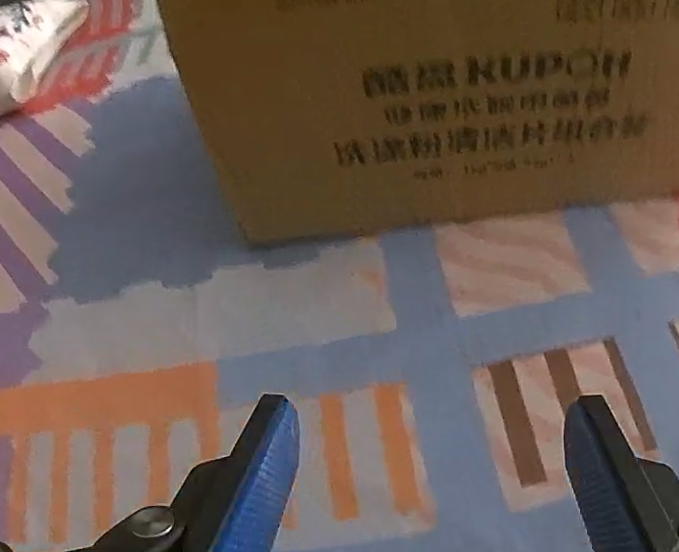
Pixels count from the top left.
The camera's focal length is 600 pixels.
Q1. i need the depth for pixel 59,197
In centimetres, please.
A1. 34.5 centimeters

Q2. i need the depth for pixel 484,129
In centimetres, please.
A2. 23.0 centimeters

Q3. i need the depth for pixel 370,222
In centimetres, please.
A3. 27.5 centimeters

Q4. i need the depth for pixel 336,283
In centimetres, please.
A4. 27.1 centimeters

